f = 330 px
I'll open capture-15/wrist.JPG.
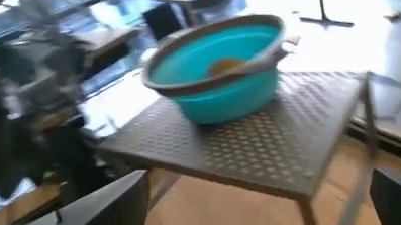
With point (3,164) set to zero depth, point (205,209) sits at 13.2cm.
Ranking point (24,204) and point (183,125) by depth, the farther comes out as point (24,204).
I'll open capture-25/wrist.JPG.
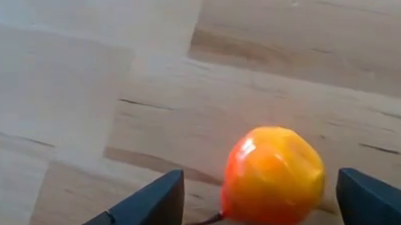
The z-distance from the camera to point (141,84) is 13.6cm.
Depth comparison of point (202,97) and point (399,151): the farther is point (202,97).
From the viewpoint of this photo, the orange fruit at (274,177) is 8.8cm away.
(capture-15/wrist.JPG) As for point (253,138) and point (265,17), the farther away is point (265,17).
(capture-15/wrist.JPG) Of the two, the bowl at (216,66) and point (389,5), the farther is point (389,5).
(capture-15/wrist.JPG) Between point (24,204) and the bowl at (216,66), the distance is 50.2cm.
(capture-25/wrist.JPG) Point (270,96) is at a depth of 12.3cm.
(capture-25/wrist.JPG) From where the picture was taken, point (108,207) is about 12.7cm away.
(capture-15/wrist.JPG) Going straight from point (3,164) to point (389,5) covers 338.8cm.
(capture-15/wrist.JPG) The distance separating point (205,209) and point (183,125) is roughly 14.0cm.
